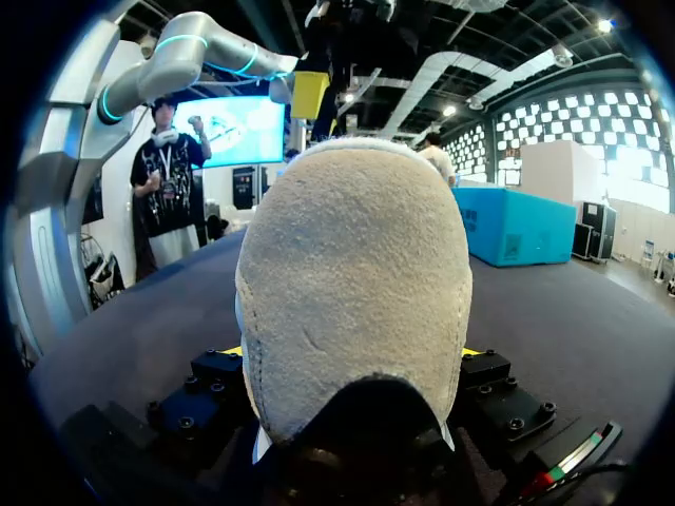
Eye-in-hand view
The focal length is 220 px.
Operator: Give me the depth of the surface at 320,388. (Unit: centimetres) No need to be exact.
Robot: approximately 5 centimetres
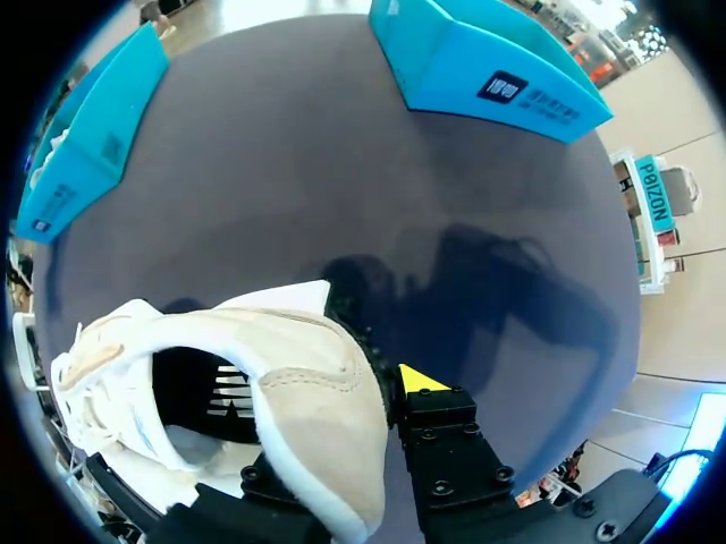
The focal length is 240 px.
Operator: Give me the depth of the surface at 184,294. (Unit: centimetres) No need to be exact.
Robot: approximately 18 centimetres
